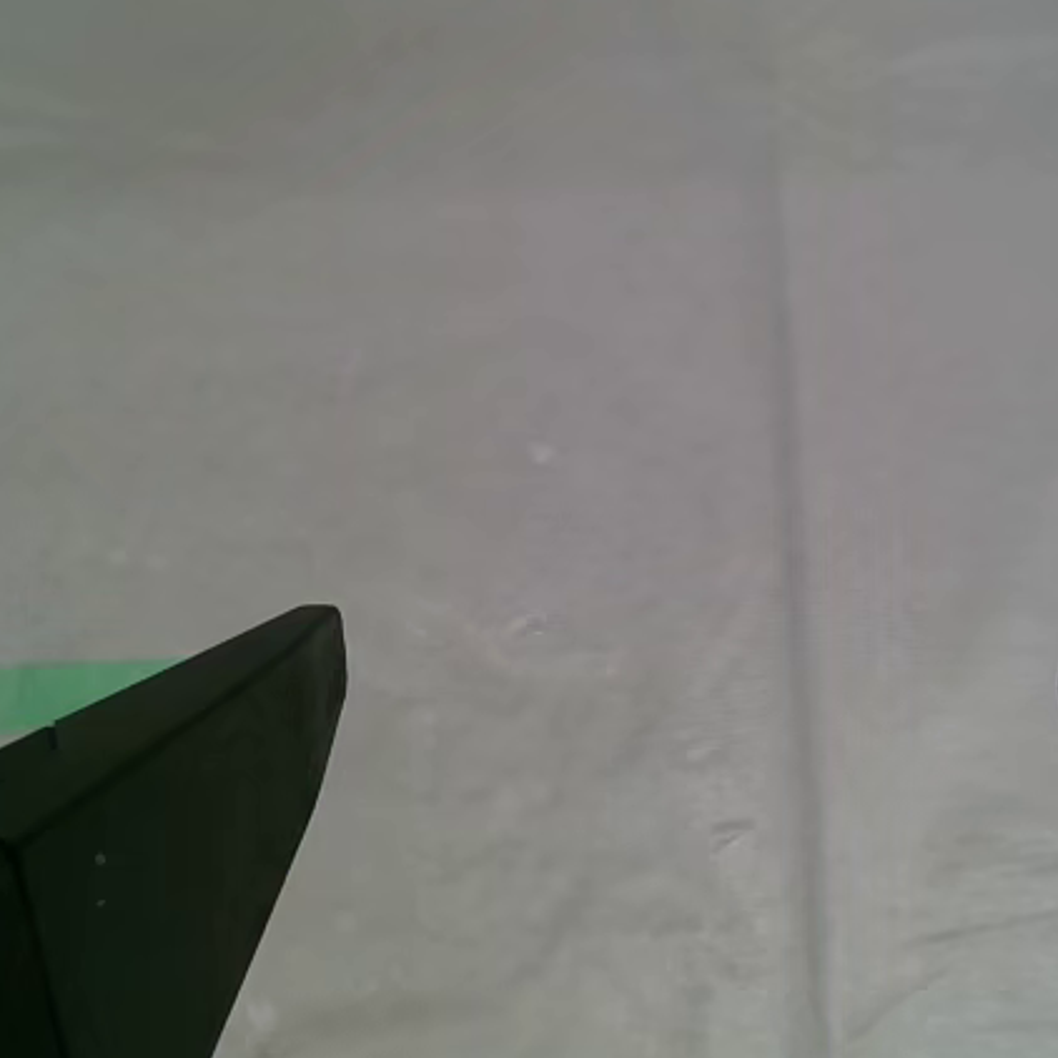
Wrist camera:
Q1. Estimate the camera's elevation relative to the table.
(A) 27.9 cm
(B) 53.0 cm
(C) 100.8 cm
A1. A

